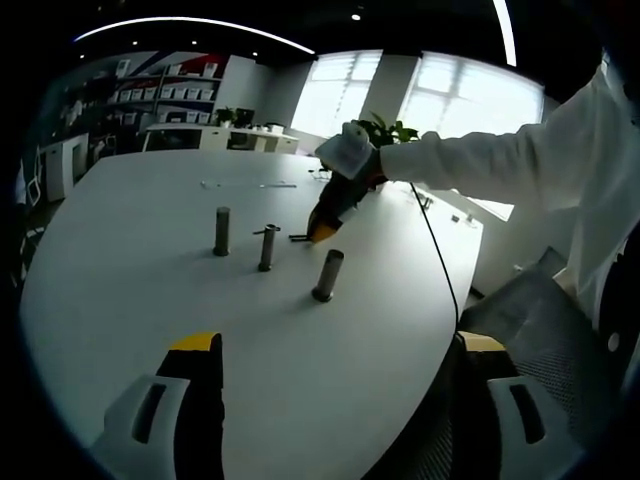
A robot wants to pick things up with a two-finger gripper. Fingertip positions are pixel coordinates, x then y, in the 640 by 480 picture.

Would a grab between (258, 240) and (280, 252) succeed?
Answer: Yes

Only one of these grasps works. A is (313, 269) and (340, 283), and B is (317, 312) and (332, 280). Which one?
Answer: A

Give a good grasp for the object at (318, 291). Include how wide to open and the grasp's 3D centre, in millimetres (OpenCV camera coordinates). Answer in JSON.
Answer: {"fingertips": [[312, 266], [345, 282]], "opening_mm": 44, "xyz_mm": [-6, 36, 250]}

